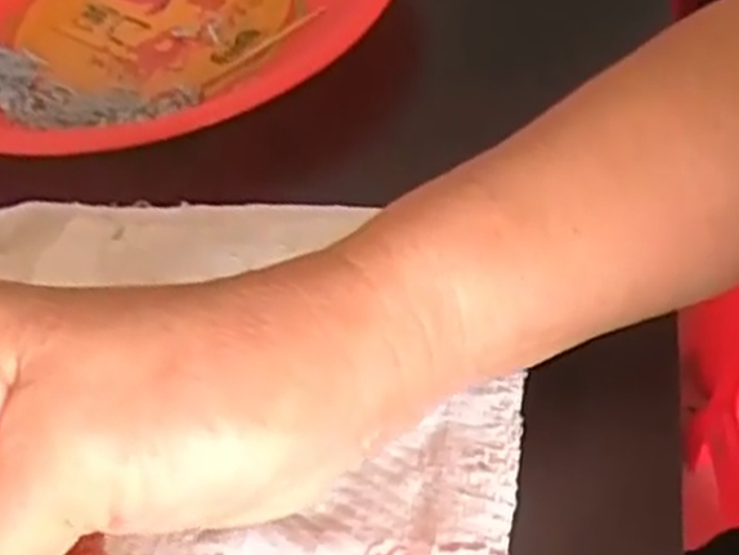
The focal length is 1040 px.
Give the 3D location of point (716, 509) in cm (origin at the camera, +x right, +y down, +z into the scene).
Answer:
(36.3, 24.4, 105.1)

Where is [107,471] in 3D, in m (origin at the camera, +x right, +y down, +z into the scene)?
(-0.048, 0.036, 0.200)

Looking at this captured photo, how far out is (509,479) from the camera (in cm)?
29.0

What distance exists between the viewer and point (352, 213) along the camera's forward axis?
1.257 ft

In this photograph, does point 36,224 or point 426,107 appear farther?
point 426,107

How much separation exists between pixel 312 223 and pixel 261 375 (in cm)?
17.2

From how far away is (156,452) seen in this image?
20.2 cm

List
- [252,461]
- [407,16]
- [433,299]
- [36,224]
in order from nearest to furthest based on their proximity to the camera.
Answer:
[252,461]
[433,299]
[36,224]
[407,16]

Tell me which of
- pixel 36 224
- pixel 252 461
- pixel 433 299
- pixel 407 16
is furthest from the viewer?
pixel 407 16

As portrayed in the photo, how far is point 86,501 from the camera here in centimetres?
20.1

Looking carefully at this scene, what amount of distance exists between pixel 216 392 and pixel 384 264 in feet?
0.17

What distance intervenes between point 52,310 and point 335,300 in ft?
0.19

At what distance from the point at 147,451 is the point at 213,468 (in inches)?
0.55

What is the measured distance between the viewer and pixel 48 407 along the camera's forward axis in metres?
0.20

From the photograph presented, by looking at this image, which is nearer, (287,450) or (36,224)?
(287,450)

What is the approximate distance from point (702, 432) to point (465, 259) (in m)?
0.85

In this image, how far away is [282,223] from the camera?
0.38m

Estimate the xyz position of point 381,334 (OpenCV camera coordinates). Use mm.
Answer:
(3, 12, 229)

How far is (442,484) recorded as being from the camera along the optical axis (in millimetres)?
291

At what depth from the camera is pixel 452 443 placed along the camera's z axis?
0.982ft

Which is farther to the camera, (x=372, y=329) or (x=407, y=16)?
(x=407, y=16)

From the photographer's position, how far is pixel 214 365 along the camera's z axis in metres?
0.21

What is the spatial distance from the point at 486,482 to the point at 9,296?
138mm
